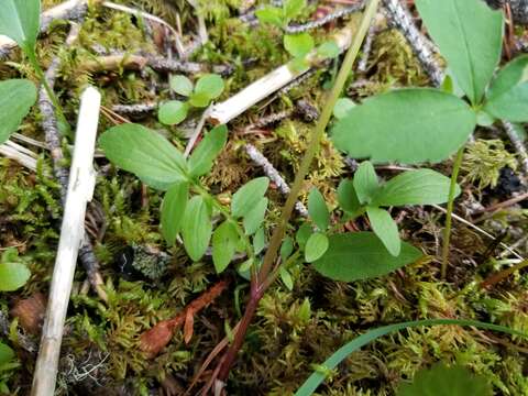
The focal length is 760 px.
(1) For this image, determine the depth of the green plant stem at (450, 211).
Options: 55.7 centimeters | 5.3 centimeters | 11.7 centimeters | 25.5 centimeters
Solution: 25.5 centimeters
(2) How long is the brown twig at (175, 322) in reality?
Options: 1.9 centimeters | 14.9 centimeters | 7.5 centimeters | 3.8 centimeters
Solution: 3.8 centimeters
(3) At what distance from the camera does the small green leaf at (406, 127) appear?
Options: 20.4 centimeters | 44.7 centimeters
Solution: 20.4 centimeters
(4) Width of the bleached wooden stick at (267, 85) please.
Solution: 0.7 centimeters
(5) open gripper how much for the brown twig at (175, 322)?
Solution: 0.9 centimeters
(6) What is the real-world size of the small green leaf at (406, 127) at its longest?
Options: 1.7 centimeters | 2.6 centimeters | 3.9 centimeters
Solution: 3.9 centimeters
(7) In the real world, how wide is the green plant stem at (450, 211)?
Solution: 0.2 centimeters
